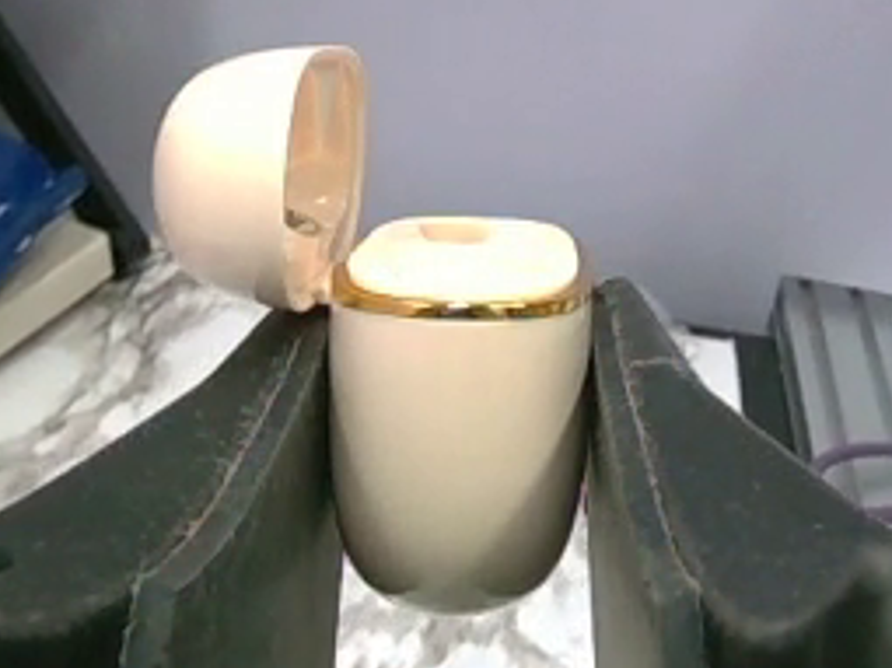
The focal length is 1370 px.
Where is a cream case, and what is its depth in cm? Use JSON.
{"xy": [459, 316], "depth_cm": 10.7}
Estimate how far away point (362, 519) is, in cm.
11.1
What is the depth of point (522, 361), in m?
0.109
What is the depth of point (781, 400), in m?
0.695
